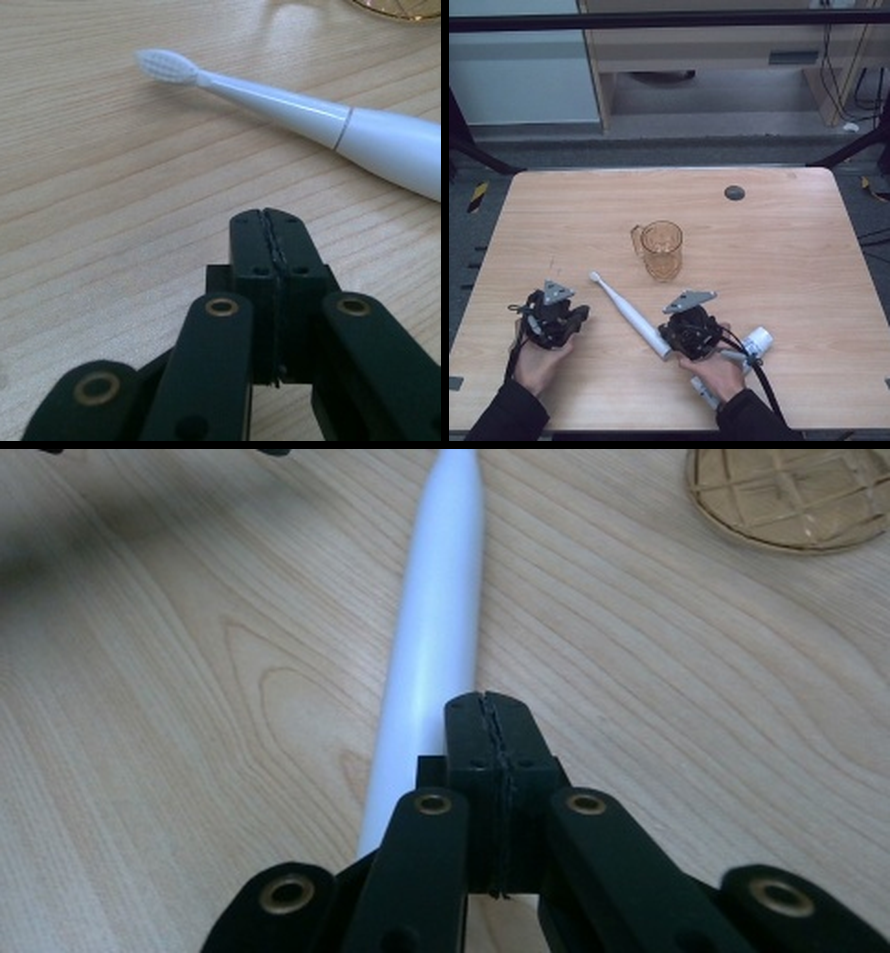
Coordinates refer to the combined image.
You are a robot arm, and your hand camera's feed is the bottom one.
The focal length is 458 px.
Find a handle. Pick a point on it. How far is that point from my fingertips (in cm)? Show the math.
Where the fingertips would meet: at (480, 727), depth ~ 11.2 cm
Handle: at (441, 607), depth ~ 13.2 cm
Ahead = object depth - fingertip depth = 13.2 - 11.2 = 2.0 cm
Right of the fingertips ~ -0.9 cm
Down from the fingertips ~ -3.3 cm
Straight-line distance = sqrt(ahead**2 + right**2 + down**2) = sqrt(2.0**2 + (-0.9)**2 + (-3.3)**2) = 4.0 cm
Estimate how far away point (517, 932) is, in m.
0.109
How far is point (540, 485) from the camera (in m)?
0.178
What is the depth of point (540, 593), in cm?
15.5
